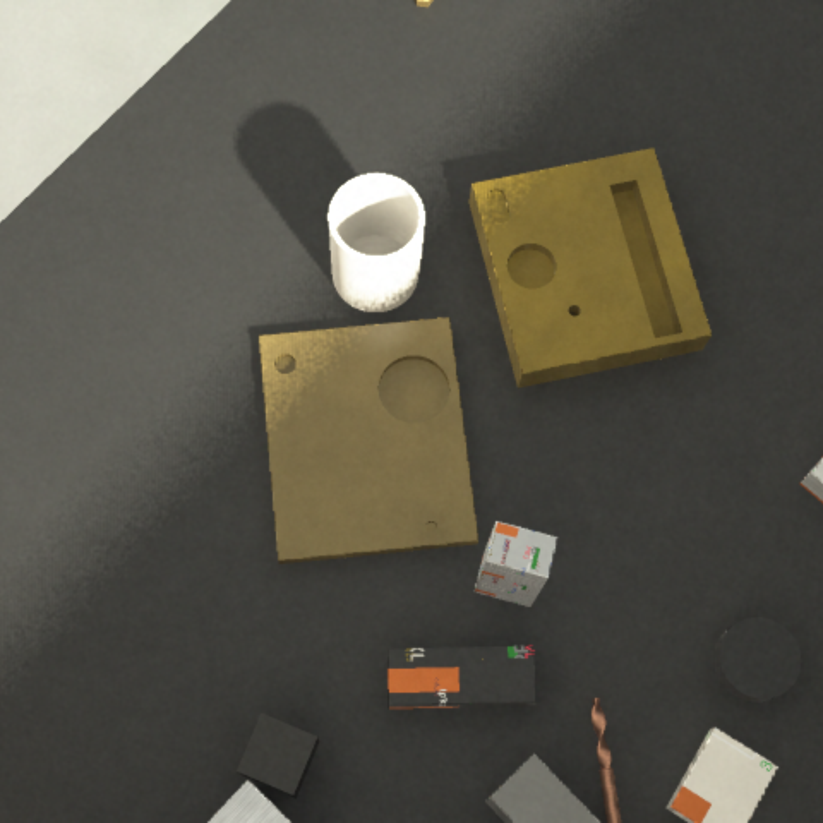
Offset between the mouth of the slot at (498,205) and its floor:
0.3 cm
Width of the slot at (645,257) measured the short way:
1.7 cm
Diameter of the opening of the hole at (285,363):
1.3 cm
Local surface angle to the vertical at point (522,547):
90 deg
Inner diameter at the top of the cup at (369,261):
5.0 cm
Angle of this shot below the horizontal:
72 deg
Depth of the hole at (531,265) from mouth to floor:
0.9 cm
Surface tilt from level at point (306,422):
0 deg
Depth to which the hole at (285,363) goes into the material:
0.5 cm
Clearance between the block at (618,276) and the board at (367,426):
3.1 cm
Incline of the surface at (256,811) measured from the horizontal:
0 deg
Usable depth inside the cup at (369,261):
7.8 cm
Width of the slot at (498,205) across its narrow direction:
1.1 cm
